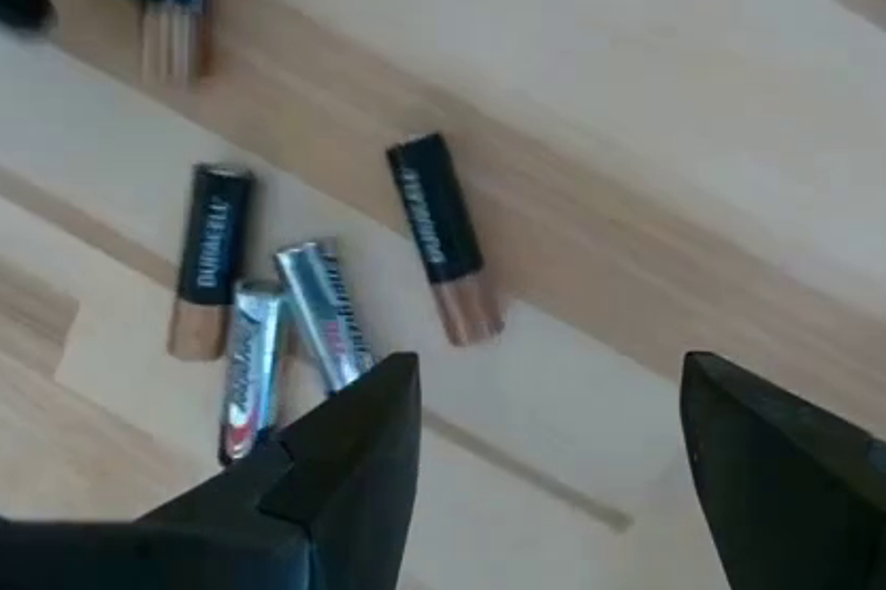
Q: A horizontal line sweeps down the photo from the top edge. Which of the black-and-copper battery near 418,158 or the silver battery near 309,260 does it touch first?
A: The black-and-copper battery
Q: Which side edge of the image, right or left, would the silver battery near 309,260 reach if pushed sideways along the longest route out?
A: Right
